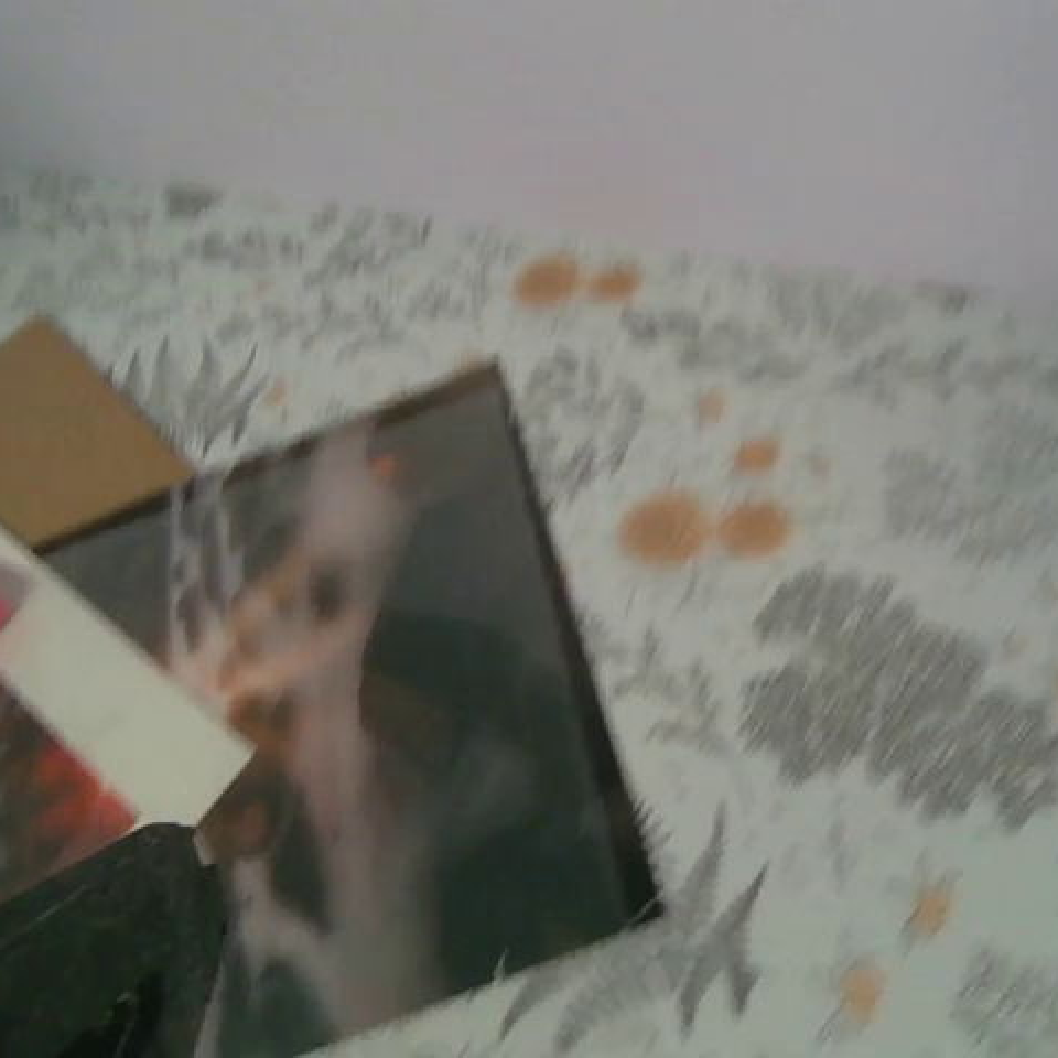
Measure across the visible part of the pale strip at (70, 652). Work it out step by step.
Actual span ~ 5.3 cm
Edge pixels: (25, 704), (102, 617)
Span in the image = sqrt((102 - 25)**2 + (704 - 617)**2) = 116 px
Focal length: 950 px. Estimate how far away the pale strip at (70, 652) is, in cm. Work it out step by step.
Depth = focal length * actual span / span in the image = 950 * 5.3 / 116 = 43.4 cm
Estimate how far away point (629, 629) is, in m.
0.40
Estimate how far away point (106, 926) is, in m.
0.08
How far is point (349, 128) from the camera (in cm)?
53.3
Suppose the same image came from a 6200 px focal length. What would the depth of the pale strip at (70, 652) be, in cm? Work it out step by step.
Depth = focal length * actual span / span in the image = 6200 * 5.3 / 116 = 283.3 cm
